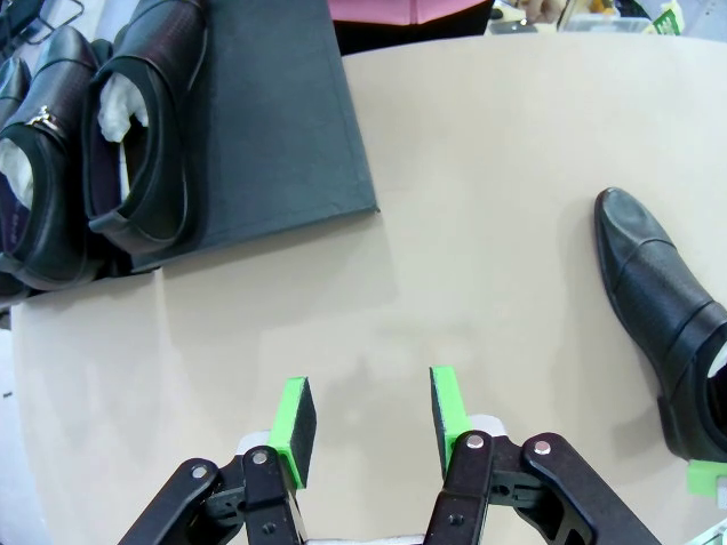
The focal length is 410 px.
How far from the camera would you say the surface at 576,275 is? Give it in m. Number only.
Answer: 0.343
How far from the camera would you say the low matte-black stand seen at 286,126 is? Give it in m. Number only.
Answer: 0.312
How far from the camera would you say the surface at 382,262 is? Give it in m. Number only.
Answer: 0.362
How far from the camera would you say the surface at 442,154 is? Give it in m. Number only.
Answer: 0.379
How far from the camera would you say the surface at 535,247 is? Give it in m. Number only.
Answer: 0.352
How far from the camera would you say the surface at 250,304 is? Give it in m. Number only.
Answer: 0.366
